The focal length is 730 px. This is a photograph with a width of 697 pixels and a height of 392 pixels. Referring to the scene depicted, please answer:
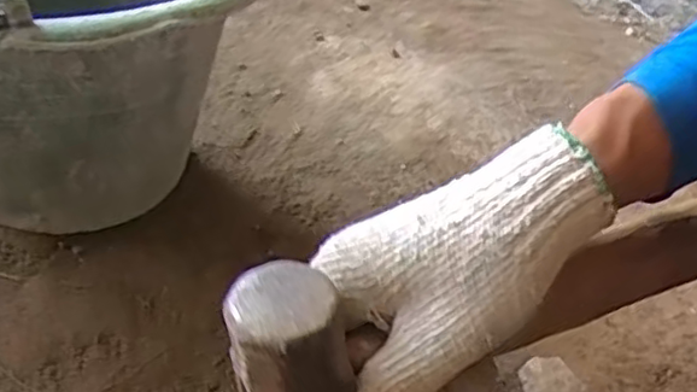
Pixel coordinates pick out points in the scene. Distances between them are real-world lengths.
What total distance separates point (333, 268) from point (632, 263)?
0.162 metres

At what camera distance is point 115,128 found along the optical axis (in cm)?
41.5

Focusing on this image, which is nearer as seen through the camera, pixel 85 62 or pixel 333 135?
pixel 85 62

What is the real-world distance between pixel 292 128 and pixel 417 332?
331 millimetres

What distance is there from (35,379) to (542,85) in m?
0.539

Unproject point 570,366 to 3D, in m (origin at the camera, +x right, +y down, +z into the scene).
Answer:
(0.136, 0.104, 0.436)

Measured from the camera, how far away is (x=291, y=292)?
10.77 inches

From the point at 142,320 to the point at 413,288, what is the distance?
0.660ft

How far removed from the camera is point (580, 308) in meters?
0.359

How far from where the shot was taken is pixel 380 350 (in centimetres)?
30.5

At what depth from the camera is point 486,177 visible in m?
0.310

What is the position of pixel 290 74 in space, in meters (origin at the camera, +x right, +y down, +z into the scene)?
(-0.052, -0.107, 0.665)

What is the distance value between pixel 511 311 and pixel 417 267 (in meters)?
0.042

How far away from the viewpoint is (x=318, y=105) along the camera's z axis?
2.044 ft

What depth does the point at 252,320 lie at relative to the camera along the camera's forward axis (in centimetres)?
26.5

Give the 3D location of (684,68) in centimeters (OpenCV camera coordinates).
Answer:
(14.7, -5.5, 32.4)

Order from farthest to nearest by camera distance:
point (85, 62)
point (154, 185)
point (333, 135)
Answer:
point (333, 135)
point (154, 185)
point (85, 62)

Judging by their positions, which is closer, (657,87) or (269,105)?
(657,87)

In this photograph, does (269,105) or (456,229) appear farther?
(269,105)

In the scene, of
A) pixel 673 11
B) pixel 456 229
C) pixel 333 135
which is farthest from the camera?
pixel 673 11

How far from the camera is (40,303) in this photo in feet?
1.384

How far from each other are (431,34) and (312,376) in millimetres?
548

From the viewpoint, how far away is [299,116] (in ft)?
2.000
